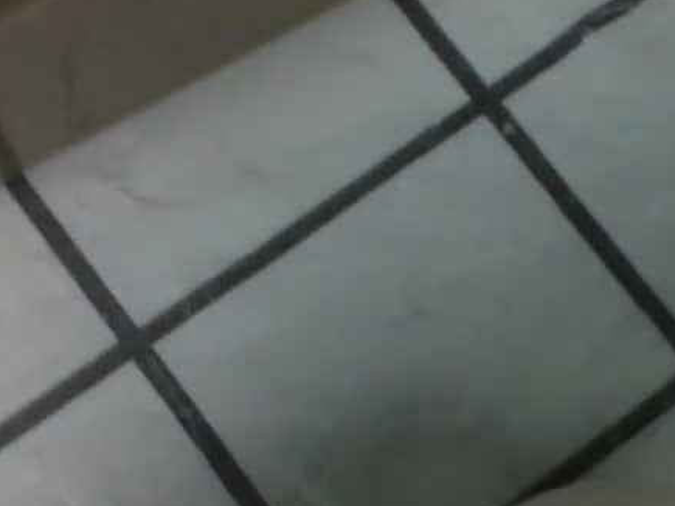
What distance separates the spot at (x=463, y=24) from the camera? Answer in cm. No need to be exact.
Depth: 16 centimeters.
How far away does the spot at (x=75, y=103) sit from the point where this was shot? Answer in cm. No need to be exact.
Roughly 15 centimeters from the viewpoint.
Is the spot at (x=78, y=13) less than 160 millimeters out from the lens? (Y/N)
Y.
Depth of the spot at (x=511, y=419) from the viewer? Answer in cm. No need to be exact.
I'd estimate 15 centimeters.
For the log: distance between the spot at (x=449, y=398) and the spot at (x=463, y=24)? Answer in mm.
44 millimeters or so.
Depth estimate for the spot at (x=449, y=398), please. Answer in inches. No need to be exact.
About 6 inches from the camera.
